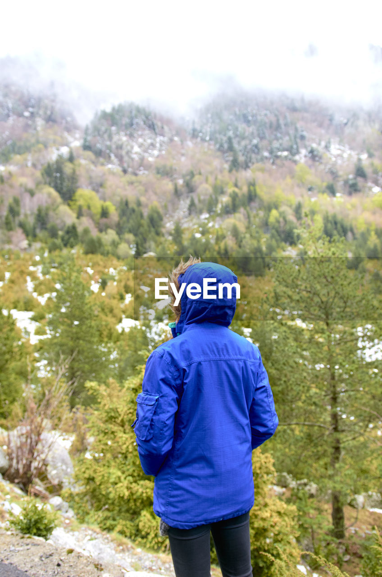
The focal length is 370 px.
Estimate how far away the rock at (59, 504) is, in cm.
583.6
